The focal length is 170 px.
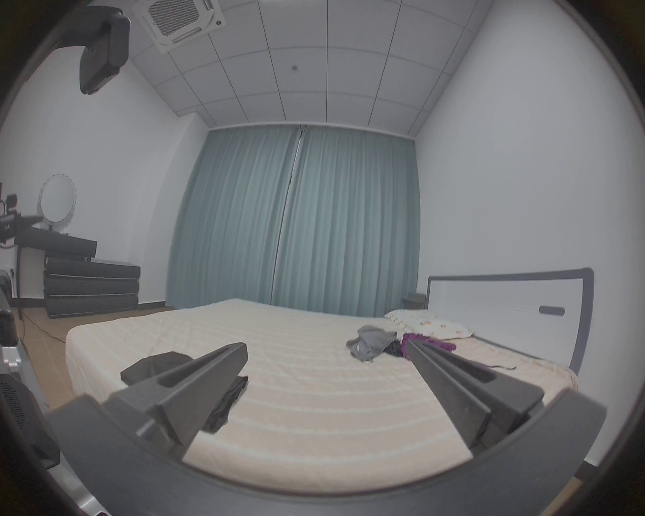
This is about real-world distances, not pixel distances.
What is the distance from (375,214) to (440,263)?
3.042 feet

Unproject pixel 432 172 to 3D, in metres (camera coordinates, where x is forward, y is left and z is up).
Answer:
(1.709, -1.292, 1.015)

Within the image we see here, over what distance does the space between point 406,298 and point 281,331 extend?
155.5cm

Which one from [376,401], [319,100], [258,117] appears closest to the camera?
[376,401]

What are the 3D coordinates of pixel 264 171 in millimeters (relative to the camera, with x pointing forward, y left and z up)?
(2105, 772, 1163)

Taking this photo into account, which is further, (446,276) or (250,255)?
(250,255)

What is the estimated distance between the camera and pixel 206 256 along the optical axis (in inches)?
78.85

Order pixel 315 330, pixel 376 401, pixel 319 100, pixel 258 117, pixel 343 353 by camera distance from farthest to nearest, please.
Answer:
pixel 258 117
pixel 319 100
pixel 315 330
pixel 343 353
pixel 376 401

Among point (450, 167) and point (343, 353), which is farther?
point (450, 167)

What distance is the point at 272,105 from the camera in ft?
6.064

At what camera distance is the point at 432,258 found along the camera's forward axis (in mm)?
1675

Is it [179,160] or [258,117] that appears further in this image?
[258,117]

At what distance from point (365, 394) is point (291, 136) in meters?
2.840

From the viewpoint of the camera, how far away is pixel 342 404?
1.271 ft

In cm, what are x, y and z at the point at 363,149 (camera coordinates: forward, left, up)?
(213.0, -57.7, 151.3)

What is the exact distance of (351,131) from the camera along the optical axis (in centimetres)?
217.9

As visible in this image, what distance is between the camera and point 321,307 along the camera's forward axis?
1.916m

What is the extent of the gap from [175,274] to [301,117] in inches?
112.72

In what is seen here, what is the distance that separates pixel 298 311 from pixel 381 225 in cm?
136.3

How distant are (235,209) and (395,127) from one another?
98.19 inches

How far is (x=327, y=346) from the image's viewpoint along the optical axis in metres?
0.806

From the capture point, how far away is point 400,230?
200.8 cm

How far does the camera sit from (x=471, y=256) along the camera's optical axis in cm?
110.3
